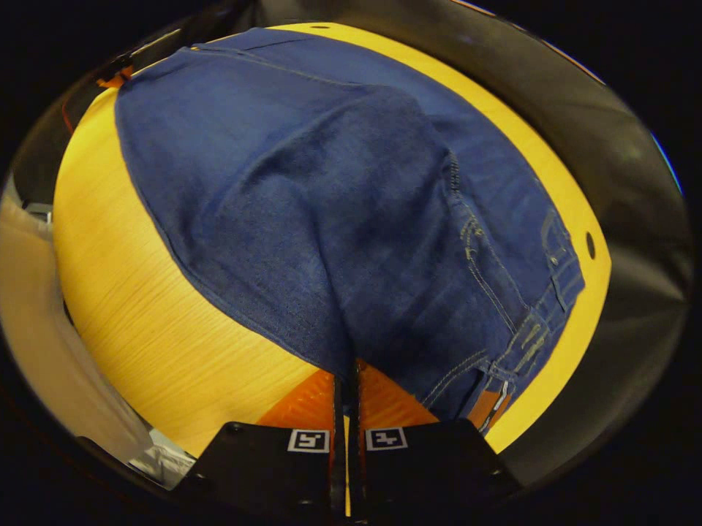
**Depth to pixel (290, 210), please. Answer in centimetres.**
Roughly 11.9 cm

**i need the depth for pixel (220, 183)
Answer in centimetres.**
Roughly 11.3 cm

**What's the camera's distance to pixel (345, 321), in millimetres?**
Roughly 116 mm

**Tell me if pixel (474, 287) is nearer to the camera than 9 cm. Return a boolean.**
False

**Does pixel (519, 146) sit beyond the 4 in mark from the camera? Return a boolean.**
True

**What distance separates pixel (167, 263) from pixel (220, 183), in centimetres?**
Roughly 6.4 cm

